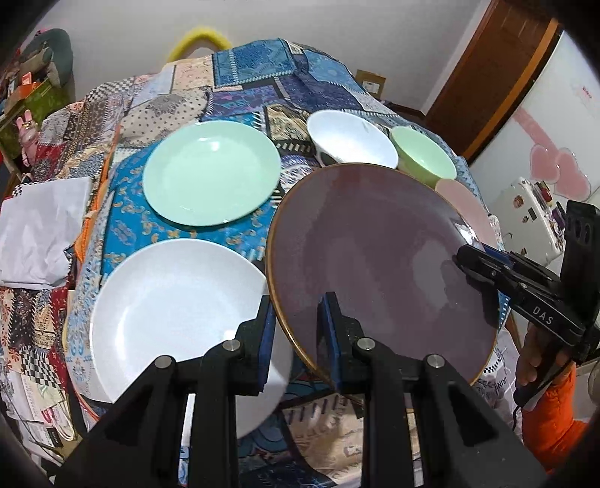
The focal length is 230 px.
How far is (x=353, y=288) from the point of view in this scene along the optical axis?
140mm

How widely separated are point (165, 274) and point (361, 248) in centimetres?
17.9

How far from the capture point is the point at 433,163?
0.386 meters

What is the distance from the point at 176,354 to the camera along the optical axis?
168mm

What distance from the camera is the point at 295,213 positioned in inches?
5.76

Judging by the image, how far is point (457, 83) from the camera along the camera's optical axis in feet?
4.514

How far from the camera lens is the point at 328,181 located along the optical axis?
16.6 cm

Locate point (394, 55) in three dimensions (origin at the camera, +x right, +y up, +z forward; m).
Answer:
(0.763, 1.527, 1.298)

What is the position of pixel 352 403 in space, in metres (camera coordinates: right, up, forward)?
(0.046, -0.144, 0.166)

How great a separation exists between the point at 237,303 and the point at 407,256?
0.152 m

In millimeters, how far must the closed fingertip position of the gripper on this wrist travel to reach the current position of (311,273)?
18

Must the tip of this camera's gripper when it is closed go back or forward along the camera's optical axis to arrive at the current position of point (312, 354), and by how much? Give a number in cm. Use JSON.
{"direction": "back", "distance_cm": 2.6}

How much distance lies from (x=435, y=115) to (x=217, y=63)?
213.9cm

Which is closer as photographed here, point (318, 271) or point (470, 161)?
point (318, 271)

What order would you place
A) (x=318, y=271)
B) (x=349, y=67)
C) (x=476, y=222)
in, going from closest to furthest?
(x=318, y=271), (x=476, y=222), (x=349, y=67)

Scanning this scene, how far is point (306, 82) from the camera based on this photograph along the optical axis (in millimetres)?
521

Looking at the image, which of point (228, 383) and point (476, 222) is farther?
point (476, 222)

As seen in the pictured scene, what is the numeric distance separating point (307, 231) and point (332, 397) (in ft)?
0.481

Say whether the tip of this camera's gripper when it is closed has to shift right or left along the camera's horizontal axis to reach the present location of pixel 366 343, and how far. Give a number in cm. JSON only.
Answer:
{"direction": "right", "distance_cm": 2.4}

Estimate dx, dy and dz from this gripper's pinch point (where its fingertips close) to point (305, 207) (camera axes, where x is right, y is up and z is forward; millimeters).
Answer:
(3, 58, 21)

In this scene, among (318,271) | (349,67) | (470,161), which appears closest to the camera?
(318,271)

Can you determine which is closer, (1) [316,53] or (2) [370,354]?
(2) [370,354]

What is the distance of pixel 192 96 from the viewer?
0.466 m

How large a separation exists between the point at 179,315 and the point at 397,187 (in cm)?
22.8

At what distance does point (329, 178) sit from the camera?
16.7 centimetres

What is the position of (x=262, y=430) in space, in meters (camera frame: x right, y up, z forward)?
(-0.033, -0.159, 0.146)

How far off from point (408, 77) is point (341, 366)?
7.654ft
